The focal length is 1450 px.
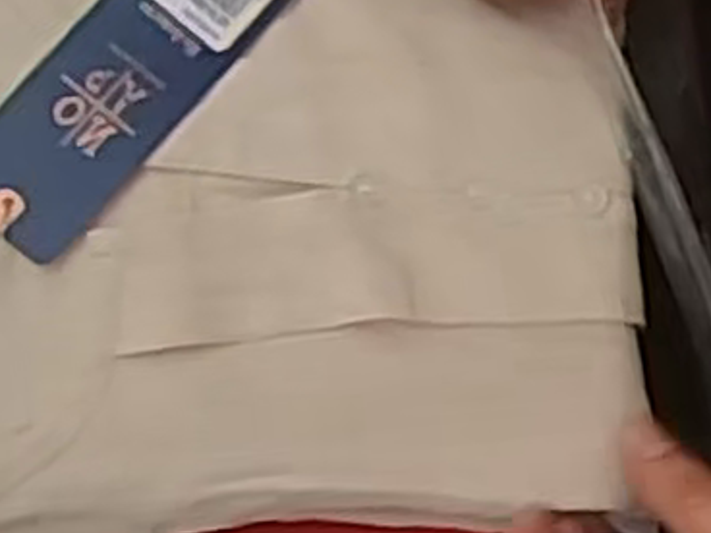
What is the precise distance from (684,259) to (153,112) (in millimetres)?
174

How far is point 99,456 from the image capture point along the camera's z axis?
1.422 ft

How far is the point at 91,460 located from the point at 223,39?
13.6 cm

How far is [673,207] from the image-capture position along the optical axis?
0.45 m

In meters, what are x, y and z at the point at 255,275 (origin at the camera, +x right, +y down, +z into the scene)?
(-0.030, 0.003, 0.444)

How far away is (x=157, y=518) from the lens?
0.44 meters

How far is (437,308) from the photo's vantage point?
44.3 cm

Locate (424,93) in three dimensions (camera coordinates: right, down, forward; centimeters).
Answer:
(2.2, -5.5, 46.0)

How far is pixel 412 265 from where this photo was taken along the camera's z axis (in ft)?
1.46

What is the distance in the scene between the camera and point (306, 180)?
449 mm

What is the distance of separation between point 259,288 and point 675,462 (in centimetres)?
13.4

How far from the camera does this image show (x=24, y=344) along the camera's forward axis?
1.434 feet

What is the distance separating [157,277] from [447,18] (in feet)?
0.42

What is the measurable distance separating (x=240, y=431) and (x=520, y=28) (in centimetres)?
15.9

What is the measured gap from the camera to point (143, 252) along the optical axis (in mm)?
445

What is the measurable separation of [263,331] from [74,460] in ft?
0.22

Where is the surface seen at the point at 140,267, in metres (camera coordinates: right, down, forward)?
(-0.065, 0.000, 0.444)

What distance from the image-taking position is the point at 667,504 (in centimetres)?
40.0
